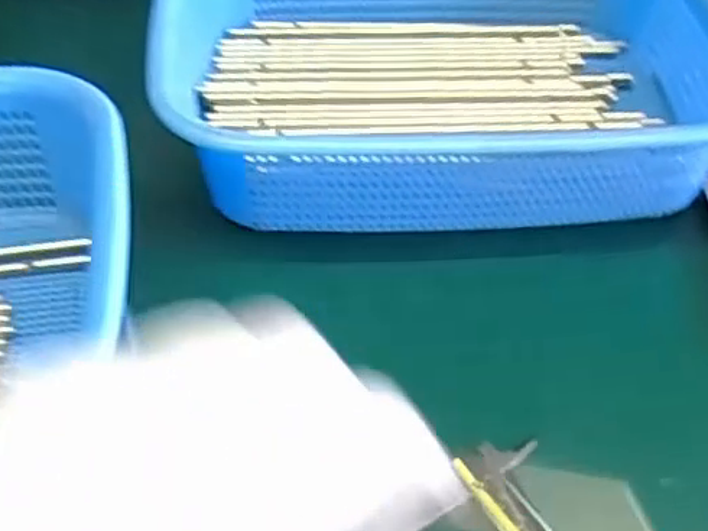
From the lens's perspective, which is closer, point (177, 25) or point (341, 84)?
point (177, 25)

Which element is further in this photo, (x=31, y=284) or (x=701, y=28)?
(x=701, y=28)

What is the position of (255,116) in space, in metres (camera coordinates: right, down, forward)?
(-0.048, -0.073, 0.422)

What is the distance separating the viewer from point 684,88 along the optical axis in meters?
0.447

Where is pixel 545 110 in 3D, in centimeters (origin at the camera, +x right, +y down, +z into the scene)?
(9.9, -8.0, 43.4)

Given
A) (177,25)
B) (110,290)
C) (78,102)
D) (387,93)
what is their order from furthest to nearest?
(387,93), (177,25), (78,102), (110,290)

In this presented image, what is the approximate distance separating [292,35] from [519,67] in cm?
13.4

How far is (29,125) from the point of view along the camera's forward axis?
0.387 metres

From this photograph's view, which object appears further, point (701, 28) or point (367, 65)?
point (367, 65)

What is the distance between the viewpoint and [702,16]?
43.4 centimetres

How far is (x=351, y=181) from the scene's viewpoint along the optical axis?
41.0cm

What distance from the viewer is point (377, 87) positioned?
46.2 centimetres

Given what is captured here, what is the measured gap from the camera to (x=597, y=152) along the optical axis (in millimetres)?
408

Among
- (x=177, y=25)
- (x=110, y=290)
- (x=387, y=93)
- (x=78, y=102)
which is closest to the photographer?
(x=110, y=290)

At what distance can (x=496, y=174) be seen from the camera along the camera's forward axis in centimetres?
42.1

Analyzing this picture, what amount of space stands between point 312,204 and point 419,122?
7.5cm

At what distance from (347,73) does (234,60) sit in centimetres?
6.3

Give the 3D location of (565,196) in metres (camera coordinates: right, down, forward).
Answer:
(0.108, -0.035, 0.427)

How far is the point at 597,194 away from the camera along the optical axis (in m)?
0.425

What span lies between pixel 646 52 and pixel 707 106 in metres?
0.080

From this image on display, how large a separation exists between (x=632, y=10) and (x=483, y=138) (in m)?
0.155

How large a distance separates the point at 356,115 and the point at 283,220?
0.073 meters

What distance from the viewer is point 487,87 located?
1.507 feet
